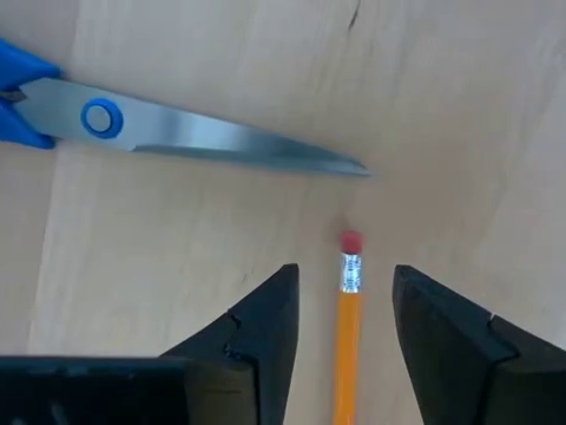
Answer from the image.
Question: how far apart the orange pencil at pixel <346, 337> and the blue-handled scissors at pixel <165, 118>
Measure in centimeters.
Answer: It comes to 9.2 centimeters.

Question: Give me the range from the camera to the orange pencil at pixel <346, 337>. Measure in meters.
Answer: Estimated at 0.131 meters.

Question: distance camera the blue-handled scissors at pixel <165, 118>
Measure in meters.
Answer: Roughly 0.113 meters.

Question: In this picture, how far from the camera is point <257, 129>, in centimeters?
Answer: The camera is 11.4 centimeters from point <257, 129>.

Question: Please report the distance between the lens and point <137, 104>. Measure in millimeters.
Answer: Maybe 112 millimeters.

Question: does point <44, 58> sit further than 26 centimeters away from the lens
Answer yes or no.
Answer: No.

